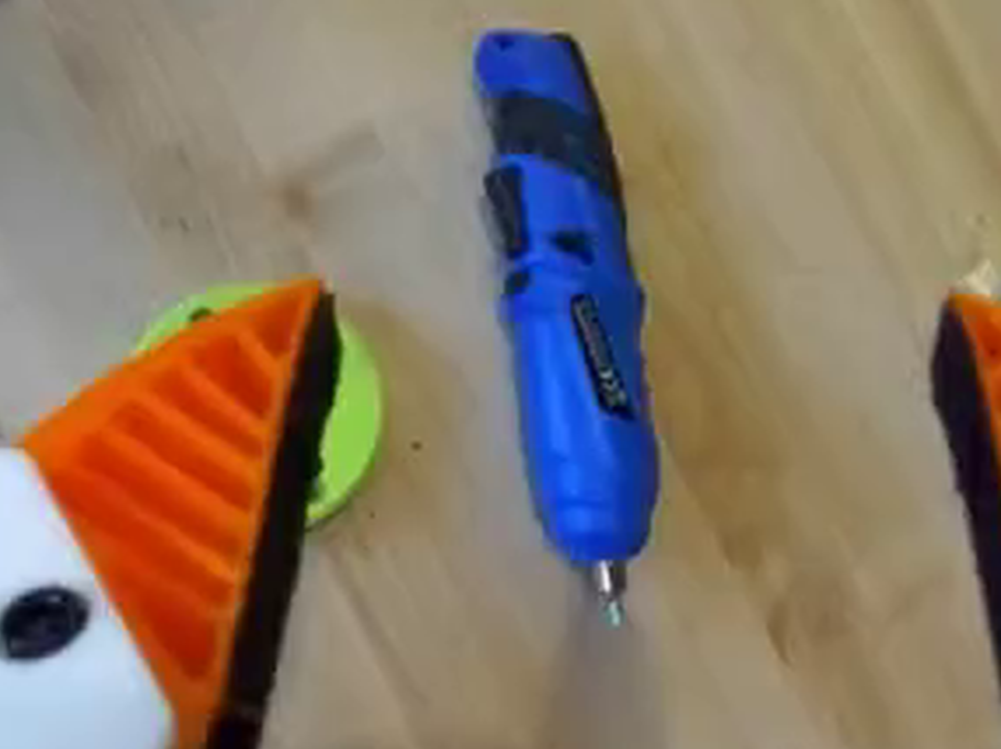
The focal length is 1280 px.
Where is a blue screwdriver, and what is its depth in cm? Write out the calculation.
Position in the image: (554, 281)
Opposite edges: (535, 31), (607, 565)
Apparent size = sqrt((607 - 535)**2 + (565 - 31)**2) = 539 px
Physical size ~ 20.5 cm
Distance = focal length * physical size / apparent size = 1280 * 20.5 / 539 = 48.7 cm
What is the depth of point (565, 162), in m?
0.482
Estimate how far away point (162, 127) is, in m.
0.470
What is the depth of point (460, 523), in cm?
47.6
